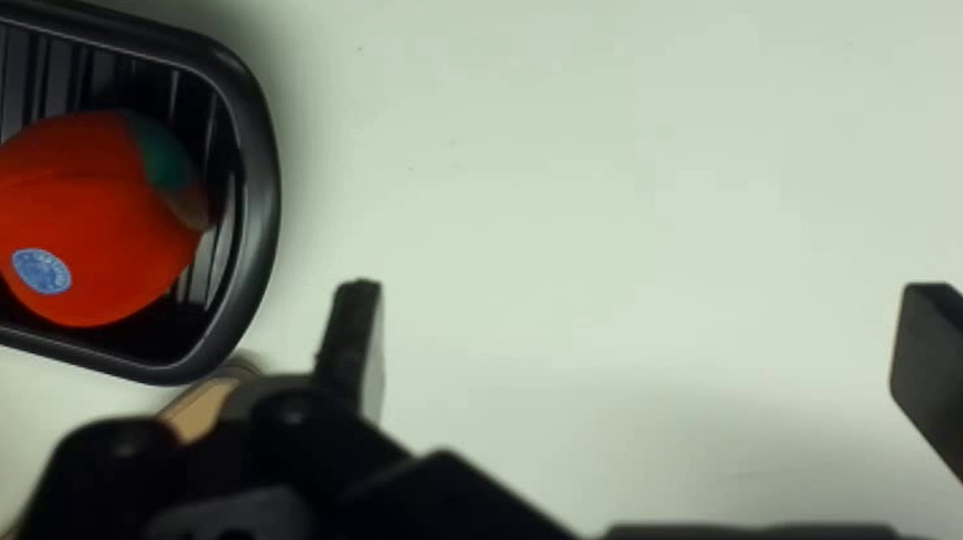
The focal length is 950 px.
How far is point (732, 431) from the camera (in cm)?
40.2
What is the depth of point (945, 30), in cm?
33.6
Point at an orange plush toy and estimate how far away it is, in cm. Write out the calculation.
Position in the image: (91, 212)
Opposite edges: (2, 271), (184, 153)
Span in the image = √((184 − 2)² + (271 − 153)²) = 217 px
Real span ≈ 7.4 cm
Distance = focal length × real span / span in the image = 950 × 7.4 / 217 = 32.4 cm
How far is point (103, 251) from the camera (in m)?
0.323
